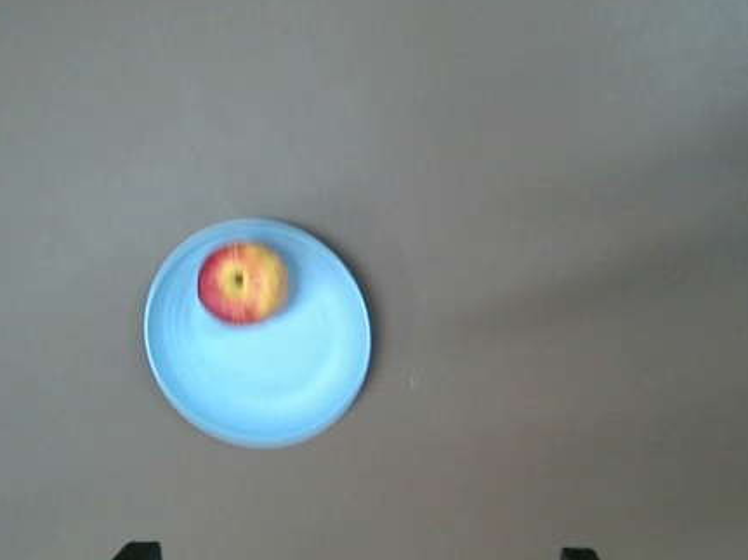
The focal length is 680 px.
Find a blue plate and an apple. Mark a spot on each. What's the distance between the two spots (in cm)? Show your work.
Blue plate: at (262, 385), depth: about 61.6 cm
Apple: at (243, 278), depth: about 54.2 cm
Gap across the image: about 9.2 cm
Depth gap = 61.6 - 54.2 = 7.4 cm
Straight-line distance = sqrt(gap across the image^2 + depth gap^2) = sqrt(9.2^2 + 7.4^2) = 11.8 cm
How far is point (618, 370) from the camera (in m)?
0.614
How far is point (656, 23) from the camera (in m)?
0.550
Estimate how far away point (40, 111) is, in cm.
57.2
